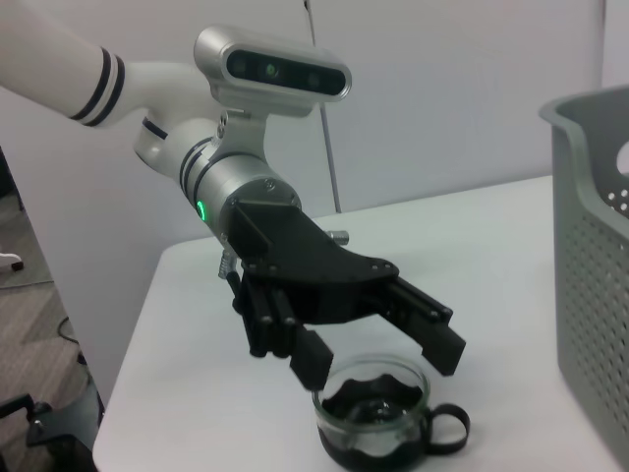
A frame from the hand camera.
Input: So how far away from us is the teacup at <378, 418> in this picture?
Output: Approx. 15.2in
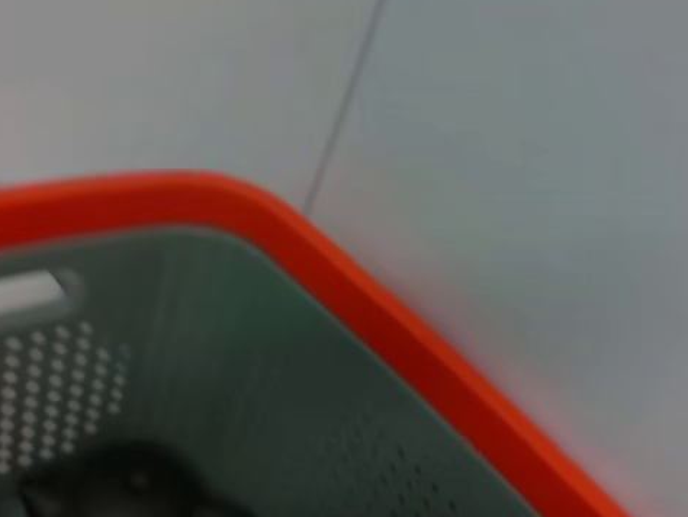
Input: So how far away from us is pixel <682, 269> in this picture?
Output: Approx. 10.9in
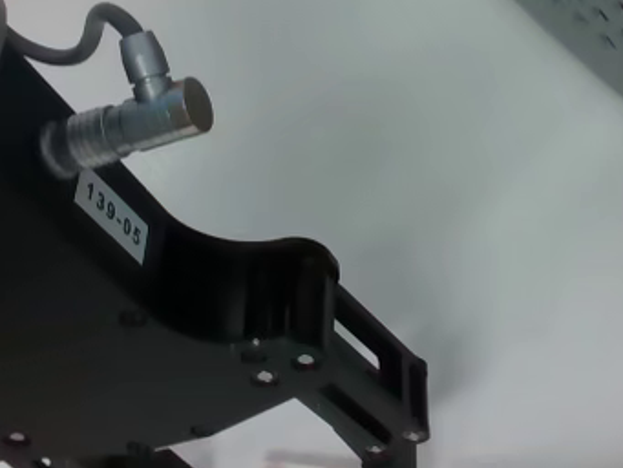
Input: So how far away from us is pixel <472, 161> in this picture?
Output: Approx. 12.5in
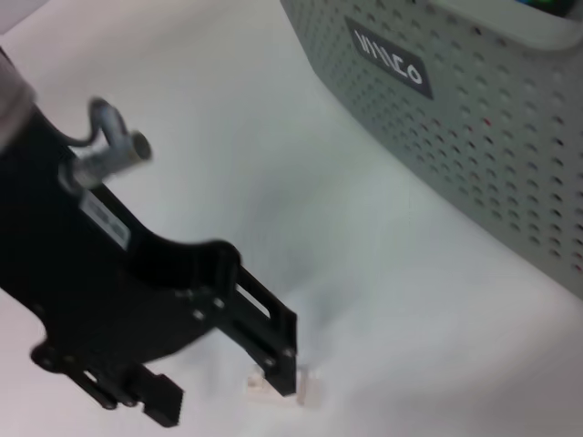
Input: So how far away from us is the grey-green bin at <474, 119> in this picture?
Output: Approx. 8.1in
